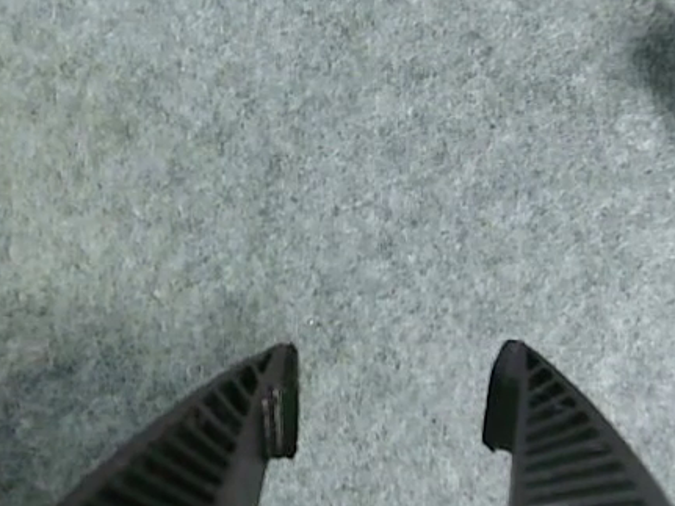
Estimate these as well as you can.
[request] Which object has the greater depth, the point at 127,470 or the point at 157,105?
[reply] the point at 157,105
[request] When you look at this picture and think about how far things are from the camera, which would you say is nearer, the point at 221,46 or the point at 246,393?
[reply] the point at 246,393
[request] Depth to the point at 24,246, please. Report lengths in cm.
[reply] approx. 21.6 centimetres
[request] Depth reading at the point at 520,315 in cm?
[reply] approx. 20.5 centimetres
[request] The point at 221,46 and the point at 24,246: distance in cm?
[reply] approx. 8.5 centimetres
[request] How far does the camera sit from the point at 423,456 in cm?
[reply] approx. 20.2 centimetres
